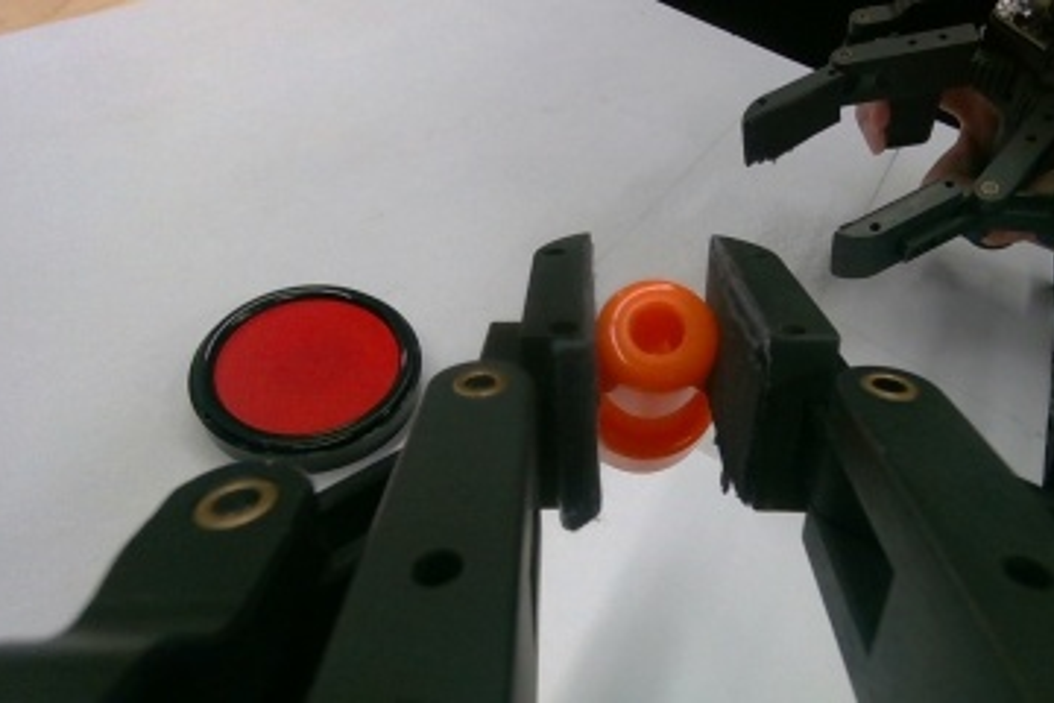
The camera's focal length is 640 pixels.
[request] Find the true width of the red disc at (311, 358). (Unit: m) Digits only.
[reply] 0.056
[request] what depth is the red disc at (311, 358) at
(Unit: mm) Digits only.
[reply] 206
